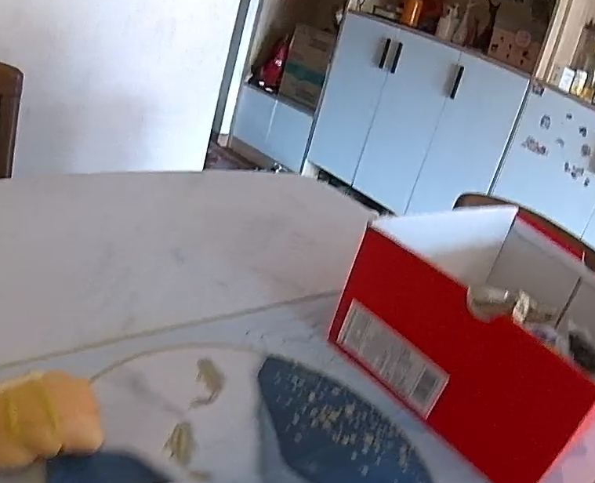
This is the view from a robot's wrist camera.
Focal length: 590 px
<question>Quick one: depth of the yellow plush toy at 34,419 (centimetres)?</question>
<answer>26.3 centimetres</answer>
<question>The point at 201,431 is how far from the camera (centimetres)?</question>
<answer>34.4 centimetres</answer>
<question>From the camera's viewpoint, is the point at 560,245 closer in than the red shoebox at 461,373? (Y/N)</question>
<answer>N</answer>
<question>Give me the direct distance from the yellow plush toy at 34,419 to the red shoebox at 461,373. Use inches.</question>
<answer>10.9 inches</answer>
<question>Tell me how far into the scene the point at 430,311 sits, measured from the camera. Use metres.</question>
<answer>0.406 metres</answer>
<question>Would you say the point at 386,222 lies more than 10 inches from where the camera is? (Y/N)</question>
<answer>Y</answer>
